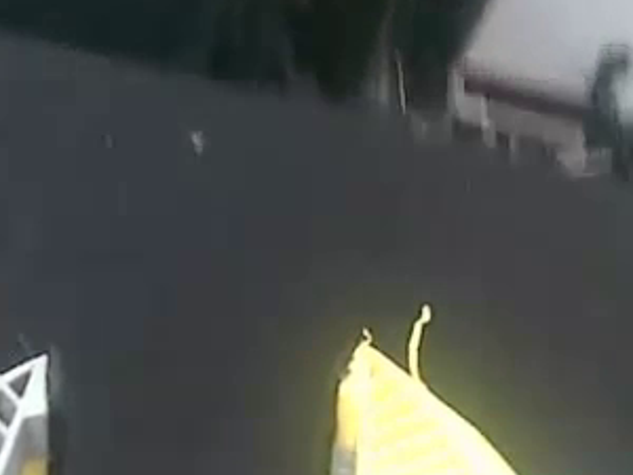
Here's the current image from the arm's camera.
Operator: How far does the camera sit from the surface at [539, 22]?
Robot: 181.4 centimeters
Operator: How far does the camera sit from the surface at [342, 117]?
Robot: 48.5 centimeters
Operator: How far does the camera sit from the surface at [399, 77]?
Robot: 163.6 centimeters
Operator: How far does the camera sit from the surface at [87, 408]?
Robot: 32.5 centimeters
Operator: How far does the camera sit from the surface at [589, 17]?
Robot: 182.1 centimeters
